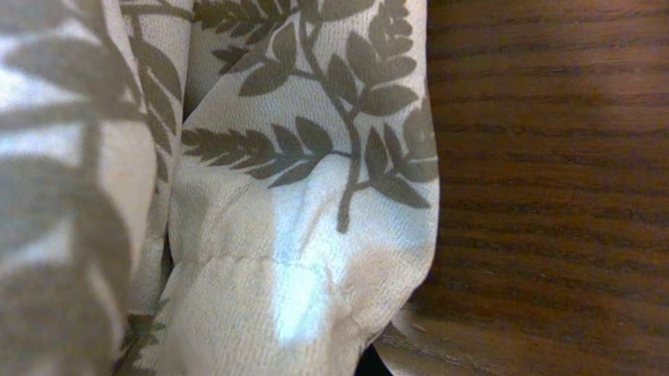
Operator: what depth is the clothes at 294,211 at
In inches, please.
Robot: 3.1 inches
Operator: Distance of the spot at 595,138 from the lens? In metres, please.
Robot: 0.070 metres
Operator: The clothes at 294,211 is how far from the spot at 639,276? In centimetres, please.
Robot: 6.7 centimetres
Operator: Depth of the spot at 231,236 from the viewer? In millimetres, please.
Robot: 76 millimetres
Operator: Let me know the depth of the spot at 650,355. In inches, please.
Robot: 2.8 inches
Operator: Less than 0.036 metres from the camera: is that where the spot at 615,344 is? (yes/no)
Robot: no
